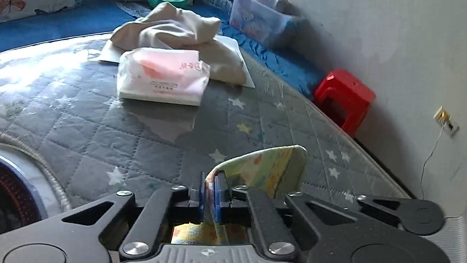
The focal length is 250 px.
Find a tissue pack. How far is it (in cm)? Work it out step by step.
Position in the image: (162, 78)
Endpoints: (118, 70), (208, 79)
Size in pixels = sqrt((208 - 118)^2 + (79 - 70)^2) = 90 px
Actual size ≈ 12.7 cm
Depth = focal length * actual size / size in pixels = 250 * 12.7 / 90 = 35.3 cm
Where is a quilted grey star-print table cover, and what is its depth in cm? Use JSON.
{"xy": [80, 135], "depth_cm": 26.5}
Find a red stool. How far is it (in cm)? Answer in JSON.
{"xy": [344, 95], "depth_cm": 114.6}
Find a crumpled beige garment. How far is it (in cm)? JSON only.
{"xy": [174, 28], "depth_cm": 44.8}
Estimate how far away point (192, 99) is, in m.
0.346
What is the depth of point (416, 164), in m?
1.117
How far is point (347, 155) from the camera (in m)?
0.378
